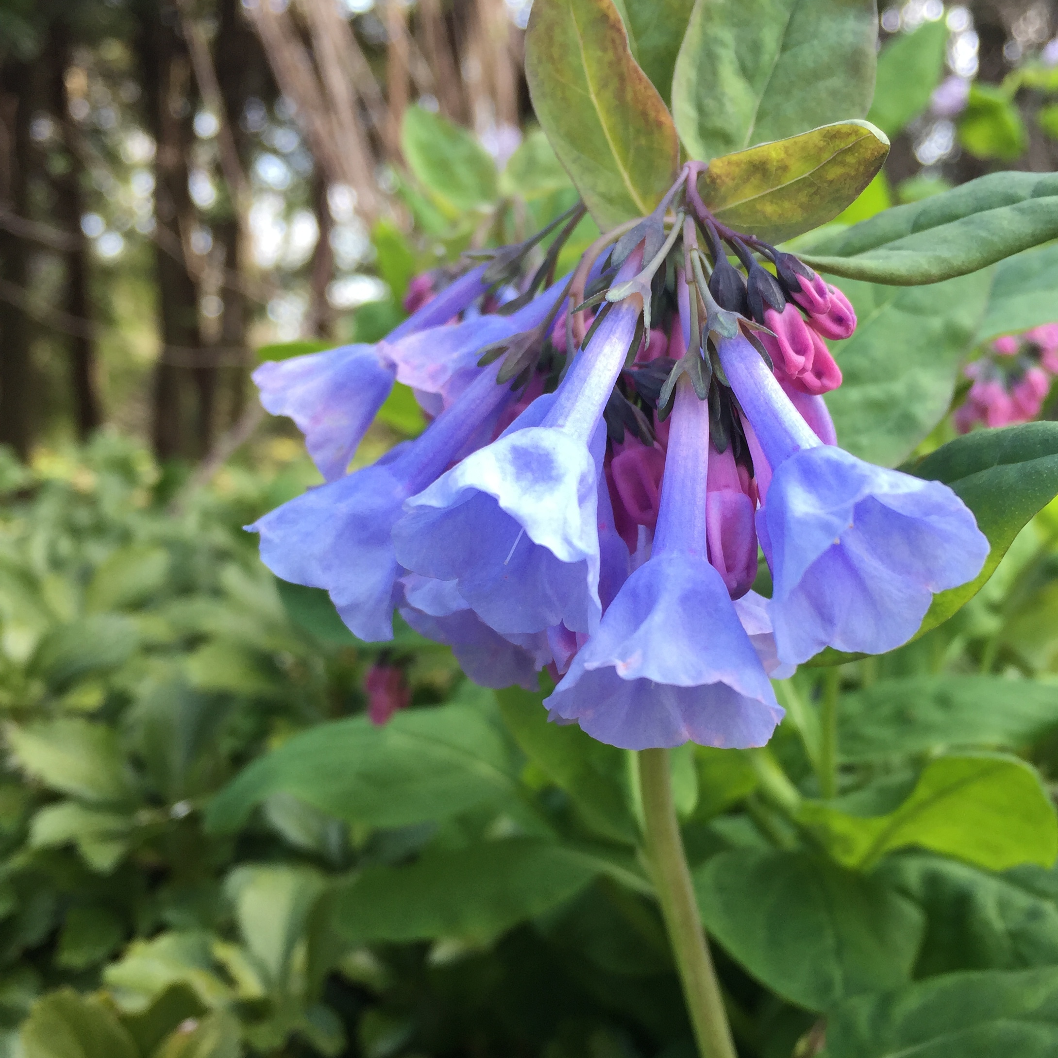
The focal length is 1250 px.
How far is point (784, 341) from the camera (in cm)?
8.9
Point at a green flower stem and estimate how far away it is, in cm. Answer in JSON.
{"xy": [716, 1033], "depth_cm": 11.4}
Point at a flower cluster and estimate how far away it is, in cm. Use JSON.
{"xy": [617, 480], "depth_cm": 9.3}
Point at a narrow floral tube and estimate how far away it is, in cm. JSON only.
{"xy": [672, 632], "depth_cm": 7.8}
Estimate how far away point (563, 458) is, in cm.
8.1
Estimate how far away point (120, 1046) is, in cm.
13.4
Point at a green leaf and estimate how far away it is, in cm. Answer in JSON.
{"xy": [980, 224], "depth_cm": 8.8}
